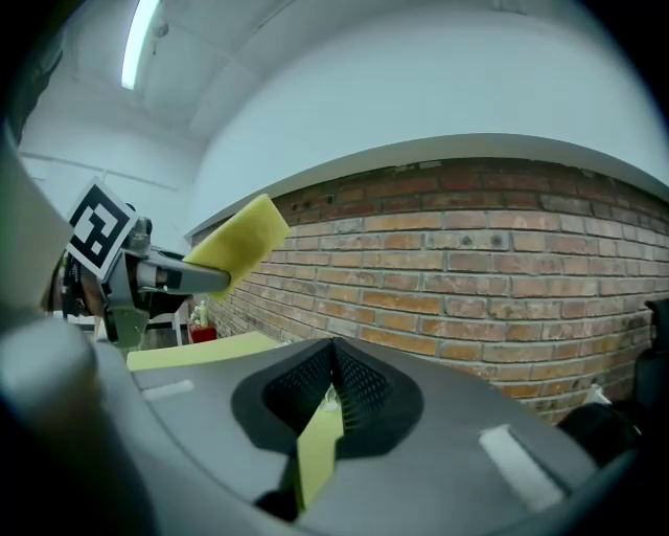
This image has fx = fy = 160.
camera-nearest of point <457, 320> and the sponge seen at <238, 248> = sponge seen at <238, 248>
depth of point <211, 210> (mm) = 994
direct distance point <211, 210>–the sponge seen at <238, 248> (mm) = 1216
farthest of point <432, 276> and point <324, 332> = point <324, 332>
